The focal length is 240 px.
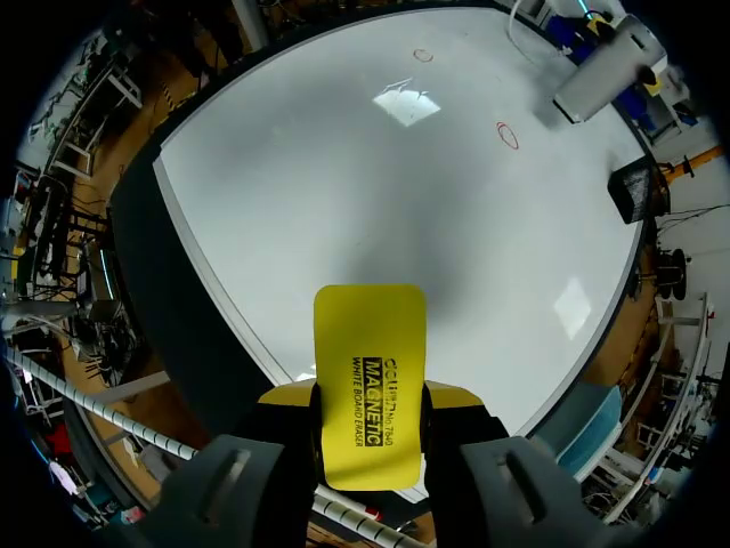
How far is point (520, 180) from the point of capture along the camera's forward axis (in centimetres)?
20.4

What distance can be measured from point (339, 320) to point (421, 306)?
3.3 cm

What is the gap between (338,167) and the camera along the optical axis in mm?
202

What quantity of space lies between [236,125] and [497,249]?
31.4 cm

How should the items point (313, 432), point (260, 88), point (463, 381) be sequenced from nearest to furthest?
point (313, 432) < point (463, 381) < point (260, 88)

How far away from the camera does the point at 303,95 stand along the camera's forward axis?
209 mm

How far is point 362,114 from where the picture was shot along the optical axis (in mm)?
207

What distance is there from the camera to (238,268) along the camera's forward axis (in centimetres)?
19.4

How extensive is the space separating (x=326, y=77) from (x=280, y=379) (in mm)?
335

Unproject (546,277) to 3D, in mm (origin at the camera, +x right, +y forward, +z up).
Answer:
(179, 197, 2)

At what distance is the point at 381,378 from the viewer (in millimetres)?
91

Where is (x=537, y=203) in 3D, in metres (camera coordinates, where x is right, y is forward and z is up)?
(0.178, 0.202, 0.081)

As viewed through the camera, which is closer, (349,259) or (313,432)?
(313,432)

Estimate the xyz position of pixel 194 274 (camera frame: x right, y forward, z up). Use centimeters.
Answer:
(-17.6, 19.3, 0.5)

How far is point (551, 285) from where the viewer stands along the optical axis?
0.644 feet

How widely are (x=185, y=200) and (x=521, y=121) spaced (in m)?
0.415

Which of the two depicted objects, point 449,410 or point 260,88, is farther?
point 260,88

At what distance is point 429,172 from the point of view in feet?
0.663

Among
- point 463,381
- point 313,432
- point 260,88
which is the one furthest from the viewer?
point 260,88

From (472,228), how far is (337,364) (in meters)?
0.170

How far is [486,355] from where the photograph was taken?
191 mm

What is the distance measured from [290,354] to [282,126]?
22.8 centimetres
